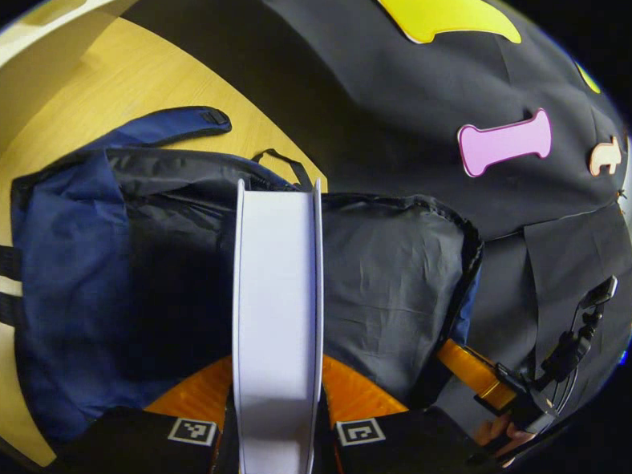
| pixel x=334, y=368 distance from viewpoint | 12.0 centimeters. |
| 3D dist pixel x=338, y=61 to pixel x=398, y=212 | 33.5 centimeters. |
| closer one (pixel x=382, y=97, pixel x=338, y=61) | Pixel x=338, y=61. |
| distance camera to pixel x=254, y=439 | 7.9 centimeters. |
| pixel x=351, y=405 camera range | 8.3 centimeters. |
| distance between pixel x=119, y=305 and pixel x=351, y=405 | 18.1 centimeters. |
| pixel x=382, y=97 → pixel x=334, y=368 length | 47.5 centimeters. |
